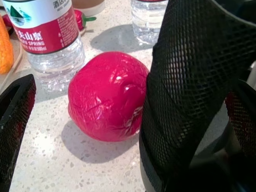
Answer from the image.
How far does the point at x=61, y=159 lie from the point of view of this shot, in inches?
Around 9.2 inches
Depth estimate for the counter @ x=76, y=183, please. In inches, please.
Around 8.6 inches
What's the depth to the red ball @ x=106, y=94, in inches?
Around 7.8 inches
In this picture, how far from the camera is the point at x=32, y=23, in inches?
Around 8.7 inches
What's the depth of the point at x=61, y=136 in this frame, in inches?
Around 9.9 inches
